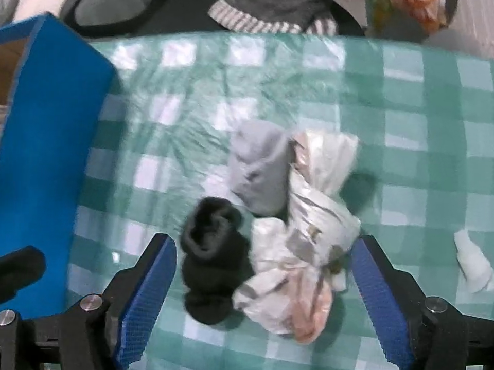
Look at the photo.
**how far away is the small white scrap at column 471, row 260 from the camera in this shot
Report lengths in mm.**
189 mm

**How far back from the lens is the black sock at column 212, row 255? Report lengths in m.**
0.195 m

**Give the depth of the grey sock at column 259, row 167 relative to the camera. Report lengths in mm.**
196 mm

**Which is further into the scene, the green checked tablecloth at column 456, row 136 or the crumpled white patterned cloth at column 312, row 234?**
the green checked tablecloth

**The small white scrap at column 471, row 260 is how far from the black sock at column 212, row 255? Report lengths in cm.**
18.6 cm

